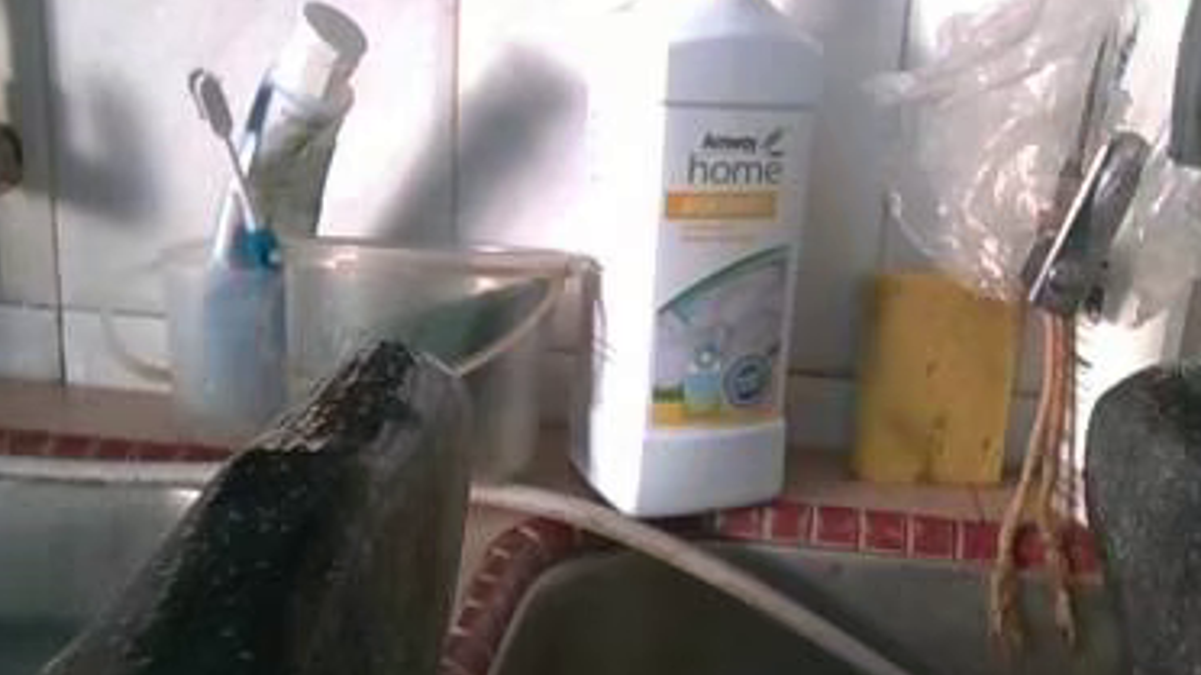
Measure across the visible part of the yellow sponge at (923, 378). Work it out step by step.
Real span ~ 6.4 cm
Edges: (860, 372), (1011, 388)
Span in pixels = sqrt((1011 - 860)**2 + (388 - 372)**2) = 152 px
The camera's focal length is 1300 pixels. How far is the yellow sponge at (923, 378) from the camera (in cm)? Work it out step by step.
Depth = focal length * real span / span in pixels = 1300 * 6.4 / 152 = 54.7 cm
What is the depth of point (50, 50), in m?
0.587
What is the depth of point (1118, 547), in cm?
9.7
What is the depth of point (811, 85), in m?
0.492
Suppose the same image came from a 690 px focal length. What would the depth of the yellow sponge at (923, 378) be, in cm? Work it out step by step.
Depth = focal length * real span / span in pixels = 690 * 6.4 / 152 = 29.1 cm
